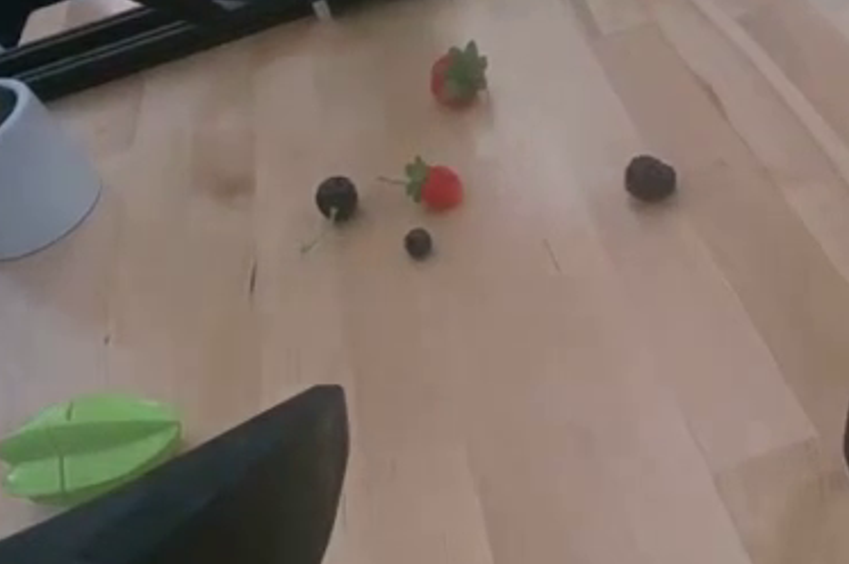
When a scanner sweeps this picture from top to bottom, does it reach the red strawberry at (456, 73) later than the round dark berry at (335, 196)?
no
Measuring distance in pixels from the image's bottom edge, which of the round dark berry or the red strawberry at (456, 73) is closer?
the round dark berry
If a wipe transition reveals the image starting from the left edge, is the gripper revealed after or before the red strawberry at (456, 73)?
after
